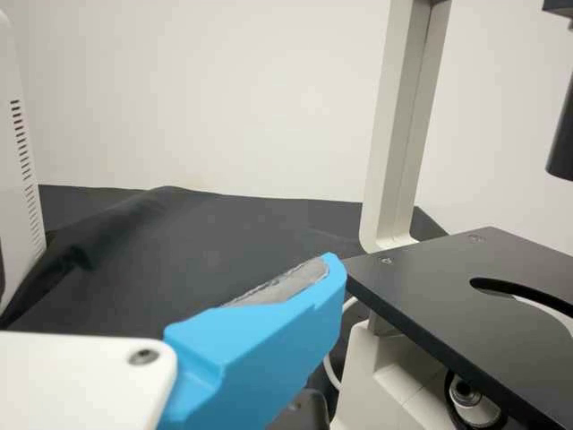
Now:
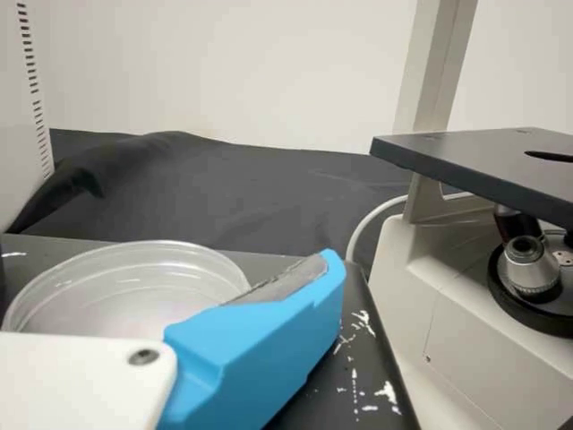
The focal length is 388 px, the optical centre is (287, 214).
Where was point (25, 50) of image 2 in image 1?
[20, 133]
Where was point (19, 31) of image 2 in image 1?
[14, 118]
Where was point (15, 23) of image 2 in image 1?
[11, 111]
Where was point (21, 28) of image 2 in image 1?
[16, 114]
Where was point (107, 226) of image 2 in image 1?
[96, 306]
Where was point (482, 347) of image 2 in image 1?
out of view
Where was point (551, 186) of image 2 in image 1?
[480, 352]
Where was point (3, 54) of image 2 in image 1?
out of view
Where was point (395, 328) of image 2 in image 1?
out of view
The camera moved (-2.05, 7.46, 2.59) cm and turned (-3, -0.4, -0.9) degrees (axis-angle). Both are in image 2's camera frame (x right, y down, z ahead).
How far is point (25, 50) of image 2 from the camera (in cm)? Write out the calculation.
Match in image 1: (20, 133)
Lens distortion: small
With the camera's turn undone = (20, 133) rotated by (3, 0.4, 0.9) degrees = (22, 108)
Parallax in y = 108 - 50 = 58 px
Pixels from centre = 108 - 214 = -106 px
Depth = (focal length * move down - pixels from centre * move ahead) / parallax = (388 * 7.46 - (-106) * 2.59) / 58 = (2894.48 - (-274.54)) / 58 = 3169.02 / 58 = 54.6 cm
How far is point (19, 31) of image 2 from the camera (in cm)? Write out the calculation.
Match in image 1: (14, 118)
Lens distortion: small
With the camera's turn undone = (14, 118) rotated by (3, 0.4, 0.9) degrees = (16, 92)
Parallax in y = 92 - 31 = 61 px
Pixels from centre = 92 - 214 = -122 px
Depth = (focal length * move down - pixels from centre * move ahead) / parallax = (388 * 7.46 - (-122) * 2.59) / 61 = (2894.48 - (-315.98)) / 61 = 3210.46 / 61 = 52.6 cm
